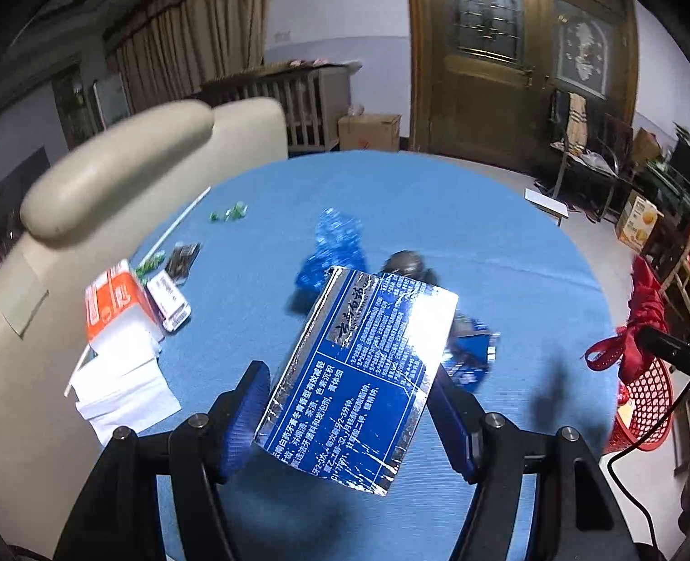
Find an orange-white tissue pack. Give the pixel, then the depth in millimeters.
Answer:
(116, 300), 253 millimeters

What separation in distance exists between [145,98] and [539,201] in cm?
450.7

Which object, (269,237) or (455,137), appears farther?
(455,137)

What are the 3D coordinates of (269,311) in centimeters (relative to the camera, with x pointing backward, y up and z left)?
(-32.5, -3.7, 9.0)

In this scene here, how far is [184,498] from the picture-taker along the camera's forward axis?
4.1 centimetres

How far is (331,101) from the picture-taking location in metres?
1.825

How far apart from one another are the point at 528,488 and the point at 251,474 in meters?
0.251

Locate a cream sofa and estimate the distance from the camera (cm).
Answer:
(139, 154), 40.4 cm

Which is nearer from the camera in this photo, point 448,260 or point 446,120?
point 448,260

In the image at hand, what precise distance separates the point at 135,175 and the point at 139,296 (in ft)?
1.039

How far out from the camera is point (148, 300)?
1.078ft

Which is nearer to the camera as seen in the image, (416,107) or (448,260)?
(448,260)

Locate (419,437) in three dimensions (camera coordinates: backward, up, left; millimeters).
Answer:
(-212, -137, -66)

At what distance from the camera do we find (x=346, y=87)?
202.2 cm

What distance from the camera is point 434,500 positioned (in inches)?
6.59

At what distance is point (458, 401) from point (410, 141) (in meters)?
2.693

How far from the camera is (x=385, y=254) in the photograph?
388 mm

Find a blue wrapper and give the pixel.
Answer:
(471,354)

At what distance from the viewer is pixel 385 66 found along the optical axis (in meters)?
1.894

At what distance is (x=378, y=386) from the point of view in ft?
0.319

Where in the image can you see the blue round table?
(434,208)
